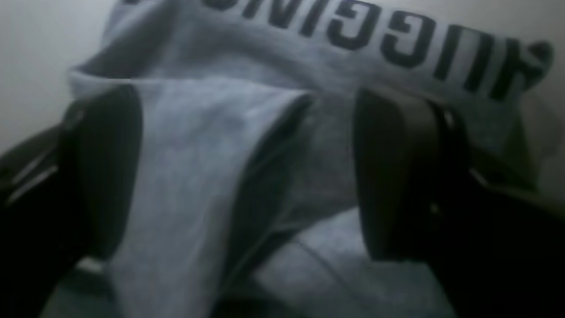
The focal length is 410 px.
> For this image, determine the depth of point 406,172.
It's about 7.8 centimetres away.
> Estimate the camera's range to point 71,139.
Depth: 7.7 centimetres.
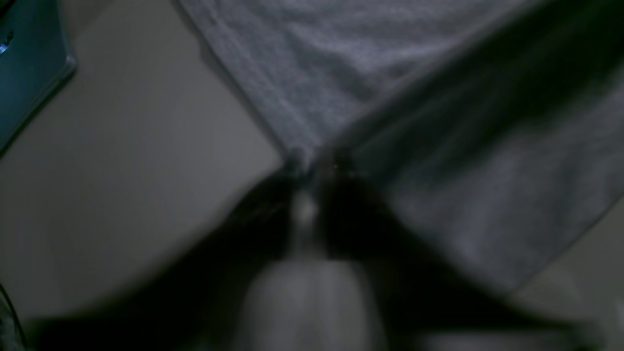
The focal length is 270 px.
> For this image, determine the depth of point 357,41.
It's about 17.6 centimetres away.
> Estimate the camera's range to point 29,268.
Depth: 23.8 centimetres.
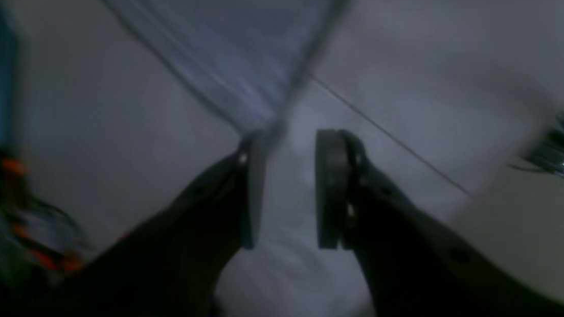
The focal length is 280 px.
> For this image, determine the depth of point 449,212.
It's about 15.3 centimetres away.
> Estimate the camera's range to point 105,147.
Depth: 34.2 centimetres.
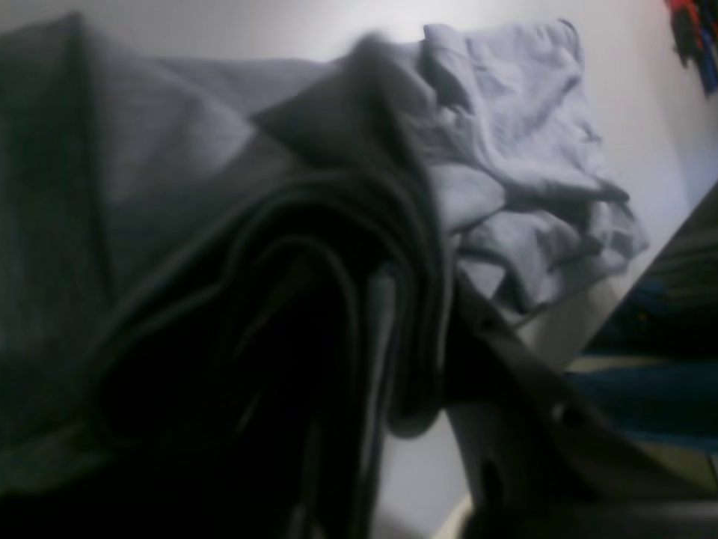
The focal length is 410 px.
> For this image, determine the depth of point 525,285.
It's about 25.3 centimetres away.
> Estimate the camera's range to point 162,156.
Depth: 14.5 centimetres.
